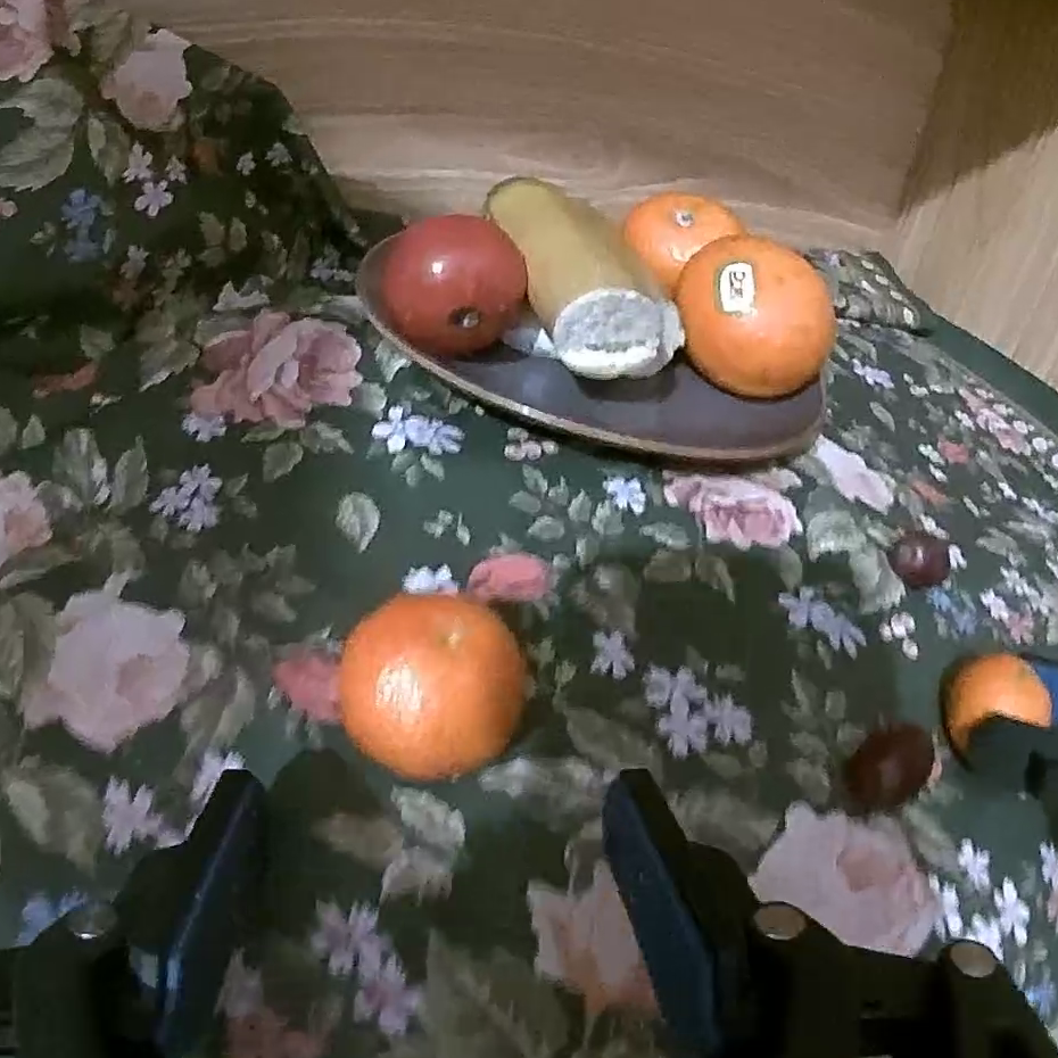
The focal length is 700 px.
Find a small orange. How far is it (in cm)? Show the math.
Location: (435, 669)
Endpoints: (338, 687), (525, 687)
Apparent span = 525 - 338 = 187 px
Physical span ≈ 3.4 cm
Distance = focal length × physical span / apparent span = 700 × 3.4 / 187 = 12.7 cm
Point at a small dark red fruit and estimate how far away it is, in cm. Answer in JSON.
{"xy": [453, 279], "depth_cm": 20.1}
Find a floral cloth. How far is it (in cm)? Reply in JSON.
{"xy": [49, 428], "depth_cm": 19.4}
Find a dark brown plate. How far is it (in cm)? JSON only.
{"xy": [675, 418], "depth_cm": 23.0}
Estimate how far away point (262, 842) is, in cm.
11.5
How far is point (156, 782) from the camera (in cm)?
12.7
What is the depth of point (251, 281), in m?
0.275
